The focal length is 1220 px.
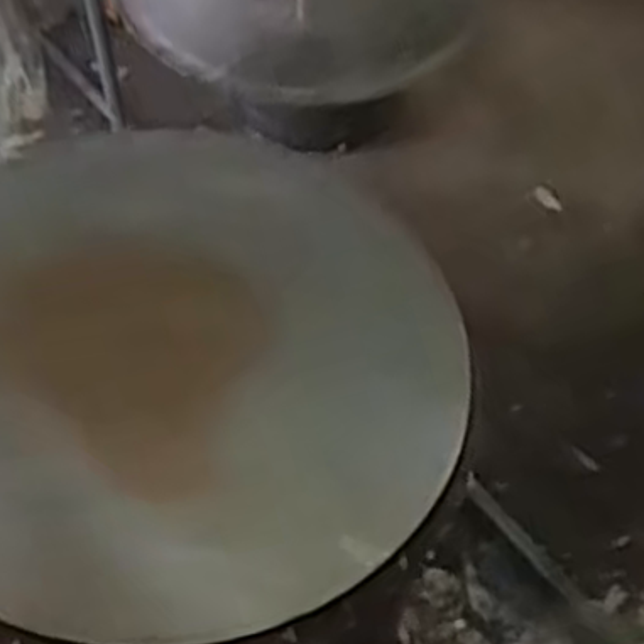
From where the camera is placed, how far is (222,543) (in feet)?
2.405

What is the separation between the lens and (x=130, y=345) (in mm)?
818

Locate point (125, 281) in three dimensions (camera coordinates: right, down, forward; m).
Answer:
(-0.132, -0.027, 0.828)

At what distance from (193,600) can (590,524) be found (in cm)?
118.5

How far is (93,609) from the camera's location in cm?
69.2

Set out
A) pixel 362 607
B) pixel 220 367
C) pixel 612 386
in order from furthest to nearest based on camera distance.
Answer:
pixel 612 386, pixel 220 367, pixel 362 607

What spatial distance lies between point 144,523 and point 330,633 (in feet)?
0.440

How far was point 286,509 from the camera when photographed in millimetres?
743

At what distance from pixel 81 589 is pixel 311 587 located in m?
0.136

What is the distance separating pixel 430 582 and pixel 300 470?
14.6cm

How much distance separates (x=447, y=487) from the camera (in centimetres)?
75.3

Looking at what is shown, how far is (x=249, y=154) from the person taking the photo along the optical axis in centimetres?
88.2

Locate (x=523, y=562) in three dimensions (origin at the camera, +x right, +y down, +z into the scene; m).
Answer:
(0.262, 0.313, 1.591)

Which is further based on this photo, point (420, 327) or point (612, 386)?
point (612, 386)

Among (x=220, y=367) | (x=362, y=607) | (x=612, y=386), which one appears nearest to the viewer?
(x=362, y=607)

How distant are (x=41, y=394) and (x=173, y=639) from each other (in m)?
0.209

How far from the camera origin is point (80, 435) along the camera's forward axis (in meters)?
0.789

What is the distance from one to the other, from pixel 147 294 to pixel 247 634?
0.826 ft

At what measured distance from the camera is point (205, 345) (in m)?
0.815

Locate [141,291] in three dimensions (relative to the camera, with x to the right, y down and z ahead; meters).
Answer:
(-0.121, -0.020, 0.824)

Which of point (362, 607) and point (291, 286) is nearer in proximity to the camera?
point (362, 607)

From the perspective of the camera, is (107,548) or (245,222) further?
(245,222)

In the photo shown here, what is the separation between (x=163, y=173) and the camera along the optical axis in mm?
869
